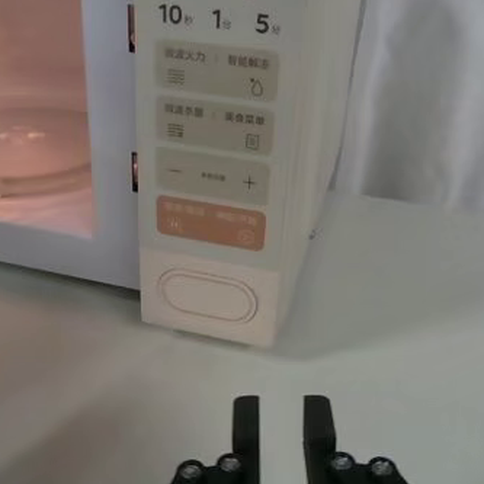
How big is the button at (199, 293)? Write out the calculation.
Physical size ≈ 5.6 cm
Opposite edges: (159, 286), (256, 305)
Apparent size = √((256 - 159)² + (305 - 286)²) = 99 px
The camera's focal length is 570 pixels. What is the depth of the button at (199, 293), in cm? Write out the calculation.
Distance from the camera = focal length · physical size / apparent size = 570 · 5.6 / 99 = 32.2 cm
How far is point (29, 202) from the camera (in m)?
0.393
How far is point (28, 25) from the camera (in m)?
0.598
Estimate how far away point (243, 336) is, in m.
0.330
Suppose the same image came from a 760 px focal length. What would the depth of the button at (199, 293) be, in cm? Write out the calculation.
Distance from the camera = focal length · physical size / apparent size = 760 · 5.6 / 99 = 43.0 cm
